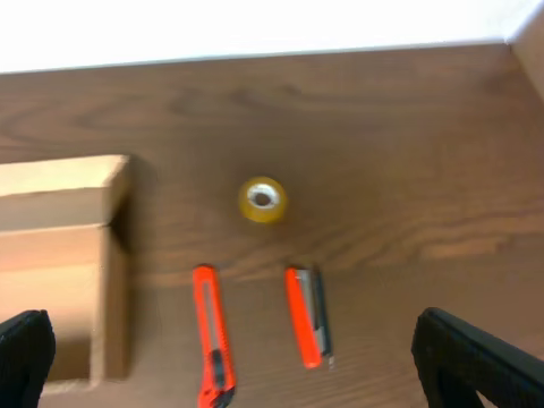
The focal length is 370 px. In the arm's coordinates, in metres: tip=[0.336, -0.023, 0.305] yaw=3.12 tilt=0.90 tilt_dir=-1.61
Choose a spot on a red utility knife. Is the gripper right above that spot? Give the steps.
Red utility knife: pixel (218, 383)
Where the gripper would land: (220, 375)
Error right in the image ≈ -0.003 m
Error up in the image ≈ -0.007 m
Image right, in the arm's axes = (cos(yaw), sin(yaw)) = (cos(3.12), sin(3.12)) = (-1.000, 0.022)
Image up, in the arm's axes = (-sin(yaw), cos(yaw)) = (-0.022, -1.000)
Move = error right · image right + error up · image up = -0.003 · (-1.000, 0.022) + (-0.007) · (-0.022, -1.000) = (0.003, 0.007) m
Target = tip + move = (0.336, -0.023) + (0.003, 0.007) = (0.339, -0.016) m
Distance to move = √(0.003² + 0.007²) = 0.008 m
Lined up (within 0.02 m)? 0.008 < 0.02, so yes
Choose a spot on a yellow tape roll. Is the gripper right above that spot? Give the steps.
Yellow tape roll: pixel (263, 196)
Where the gripper would land: (220, 375)
Error right in the image ≈ 0.052 m
Error up in the image ≈ 0.206 m
Image right, in the arm's axes = (cos(yaw), sin(yaw)) = (cos(3.12), sin(3.12)) = (-1.000, 0.022)
Image up, in the arm's axes = (-sin(yaw), cos(yaw)) = (-0.022, -1.000)
Move = error right · image right + error up · image up = 0.052 · (-1.000, 0.022) + 0.206 · (-0.022, -1.000) = (-0.057, -0.205) m
Target = tip + move = (0.336, -0.023) + (-0.057, -0.205) = (0.279, -0.228) m
Distance to move = √((-0.057)² + (-0.205)²) = 0.213 m
Lined up (within 0.02 m)? 0.213 ≥ 0.02, so no
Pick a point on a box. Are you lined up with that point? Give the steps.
Box: pixel (18, 253)
Where the gripper would land: (220, 375)
Error right in the image ≈ -0.208 m
Error up in the image ≈ 0.110 m
Image right, in the arm's axes = (cos(yaw), sin(yaw)) = (cos(3.12), sin(3.12)) = (-1.000, 0.022)
Image up, in the arm's axes = (-sin(yaw), cos(yaw)) = (-0.022, -1.000)
Move = error right · image right + error up · image up = -0.208 · (-1.000, 0.022) + 0.110 · (-0.022, -1.000) = (0.206, -0.115) m
Target = tip + move = (0.336, -0.023) + (0.206, -0.115) = (0.542, -0.138) m
Distance to move = √(0.206² + (-0.115)²) = 0.236 m
Lined up (within 0.02 m)? 0.236 ≥ 0.02, so no
